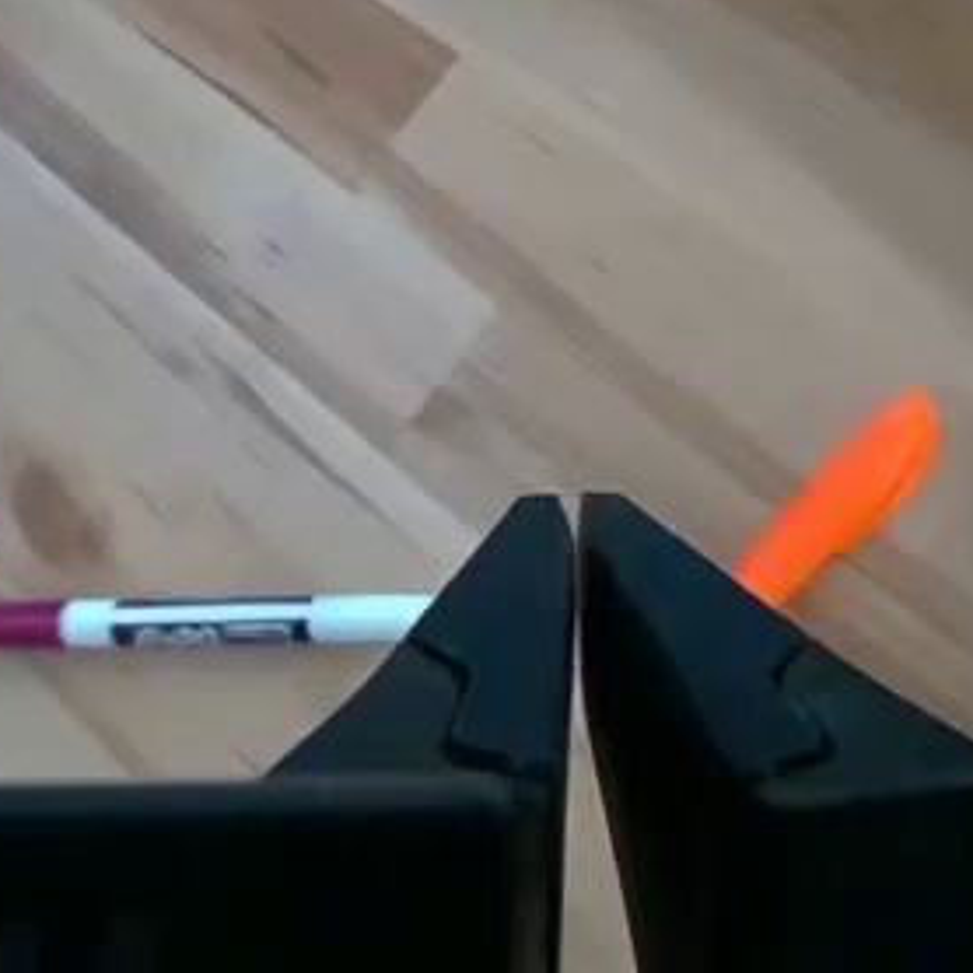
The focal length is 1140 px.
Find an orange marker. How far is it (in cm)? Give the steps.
Location: (845, 491)
Opposite edges: (815, 469), (877, 530)
Size in pixels = √((877 − 815)² + (530 − 469)²) = 87 px
Actual size ≈ 1.7 cm
Distance from the camera = focal length × actual size ÷ size in pixels = 1140 × 1.7 ÷ 87 = 22.3 cm
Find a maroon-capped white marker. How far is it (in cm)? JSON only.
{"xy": [173, 628], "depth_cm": 26.2}
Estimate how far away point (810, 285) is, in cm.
24.6
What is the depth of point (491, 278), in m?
0.265
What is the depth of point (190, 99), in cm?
30.0
